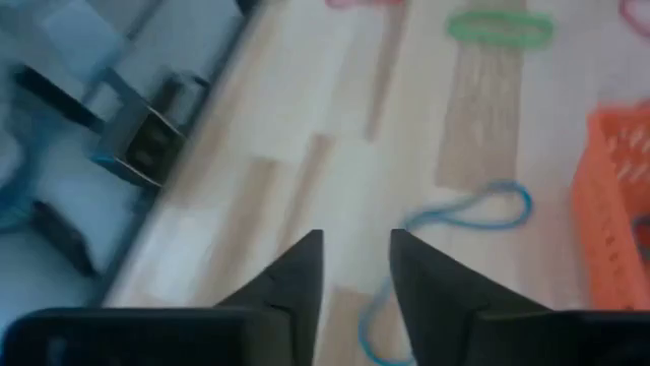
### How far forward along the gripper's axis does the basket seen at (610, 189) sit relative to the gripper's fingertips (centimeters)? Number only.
2.8

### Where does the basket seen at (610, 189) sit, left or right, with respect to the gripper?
right

